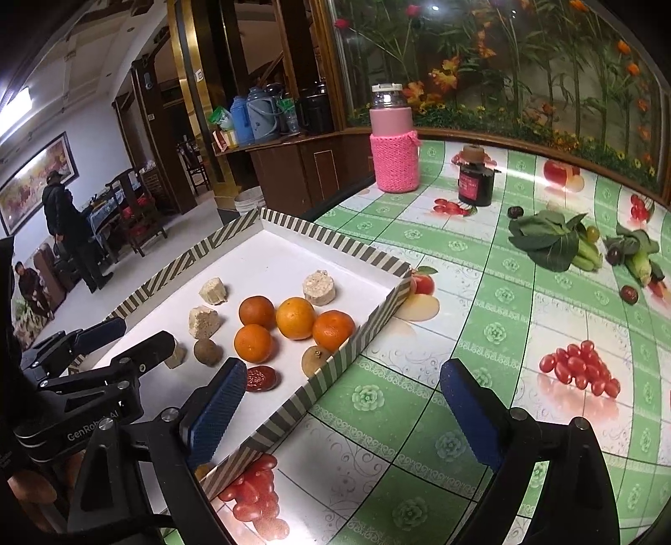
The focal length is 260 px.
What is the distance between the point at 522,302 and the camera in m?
0.201

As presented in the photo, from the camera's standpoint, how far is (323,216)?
367 mm

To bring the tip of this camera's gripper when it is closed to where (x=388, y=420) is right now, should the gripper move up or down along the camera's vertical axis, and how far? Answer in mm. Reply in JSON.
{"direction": "down", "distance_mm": 50}

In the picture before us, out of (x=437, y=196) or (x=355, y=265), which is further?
(x=437, y=196)

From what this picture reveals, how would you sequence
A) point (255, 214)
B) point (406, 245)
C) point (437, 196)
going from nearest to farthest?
point (406, 245), point (255, 214), point (437, 196)

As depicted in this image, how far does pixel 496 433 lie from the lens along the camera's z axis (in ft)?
0.195

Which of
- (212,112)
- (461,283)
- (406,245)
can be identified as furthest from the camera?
(212,112)

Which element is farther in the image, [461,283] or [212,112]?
[212,112]

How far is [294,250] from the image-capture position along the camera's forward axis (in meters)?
0.296

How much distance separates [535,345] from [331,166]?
4.580 ft

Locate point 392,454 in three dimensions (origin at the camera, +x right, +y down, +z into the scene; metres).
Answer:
(0.031, 0.103, 0.134)

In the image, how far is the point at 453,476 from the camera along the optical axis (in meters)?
0.114

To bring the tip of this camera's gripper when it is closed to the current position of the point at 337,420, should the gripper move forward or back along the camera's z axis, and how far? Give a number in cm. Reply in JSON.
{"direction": "forward", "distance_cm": 2.8}

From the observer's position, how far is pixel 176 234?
2.492m

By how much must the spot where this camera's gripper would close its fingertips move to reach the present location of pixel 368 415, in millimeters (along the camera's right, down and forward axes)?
(16, 48, 28)

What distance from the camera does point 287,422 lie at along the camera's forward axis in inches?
5.74

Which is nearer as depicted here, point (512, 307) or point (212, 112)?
point (512, 307)

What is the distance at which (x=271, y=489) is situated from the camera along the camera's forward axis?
123 mm

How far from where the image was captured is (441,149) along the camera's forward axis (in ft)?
1.493

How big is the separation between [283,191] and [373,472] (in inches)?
62.57

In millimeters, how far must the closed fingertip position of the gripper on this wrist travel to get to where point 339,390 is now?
58

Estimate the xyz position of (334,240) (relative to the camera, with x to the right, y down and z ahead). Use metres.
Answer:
(-0.008, -0.048, 0.255)

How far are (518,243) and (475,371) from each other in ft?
0.624

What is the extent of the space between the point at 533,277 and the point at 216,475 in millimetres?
321

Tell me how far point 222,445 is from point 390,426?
4.67 inches

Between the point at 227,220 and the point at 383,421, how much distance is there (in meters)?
2.386

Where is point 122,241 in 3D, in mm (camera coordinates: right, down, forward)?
(-3091, -660, 2599)
